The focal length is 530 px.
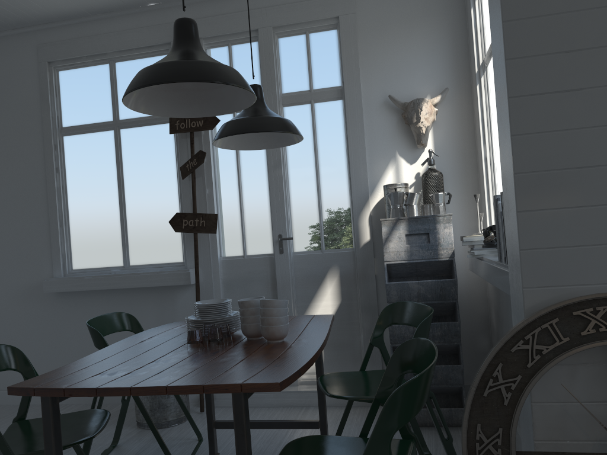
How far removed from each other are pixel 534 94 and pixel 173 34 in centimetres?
168

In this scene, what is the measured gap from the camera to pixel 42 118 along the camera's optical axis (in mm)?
5095

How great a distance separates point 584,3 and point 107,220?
4311mm

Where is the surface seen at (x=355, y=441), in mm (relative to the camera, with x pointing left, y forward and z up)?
(-212, 2144, -835)

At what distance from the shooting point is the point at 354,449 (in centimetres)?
207

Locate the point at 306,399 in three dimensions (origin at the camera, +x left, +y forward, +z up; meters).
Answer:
(-0.02, 4.44, -1.37)

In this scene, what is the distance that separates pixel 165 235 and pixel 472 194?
109 inches

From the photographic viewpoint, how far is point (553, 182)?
201cm

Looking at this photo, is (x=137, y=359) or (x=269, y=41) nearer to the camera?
(x=137, y=359)

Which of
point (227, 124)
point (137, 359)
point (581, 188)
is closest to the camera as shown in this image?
point (581, 188)

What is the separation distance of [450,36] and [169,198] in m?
2.85

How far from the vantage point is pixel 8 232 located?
17.1ft

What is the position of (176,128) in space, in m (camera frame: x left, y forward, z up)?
(1.13, 4.68, 0.97)

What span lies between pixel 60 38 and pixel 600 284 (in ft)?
16.7

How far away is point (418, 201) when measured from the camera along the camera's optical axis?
4005 mm

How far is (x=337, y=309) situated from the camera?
459 centimetres

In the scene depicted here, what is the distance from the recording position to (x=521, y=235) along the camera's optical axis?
6.67 ft

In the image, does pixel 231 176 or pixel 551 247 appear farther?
pixel 231 176

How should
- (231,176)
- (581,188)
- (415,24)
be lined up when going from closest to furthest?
(581,188)
(415,24)
(231,176)

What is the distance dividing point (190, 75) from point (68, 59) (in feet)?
11.3

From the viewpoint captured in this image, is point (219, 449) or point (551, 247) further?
point (219, 449)

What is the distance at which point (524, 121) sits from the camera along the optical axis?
203cm

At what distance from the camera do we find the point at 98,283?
482 cm
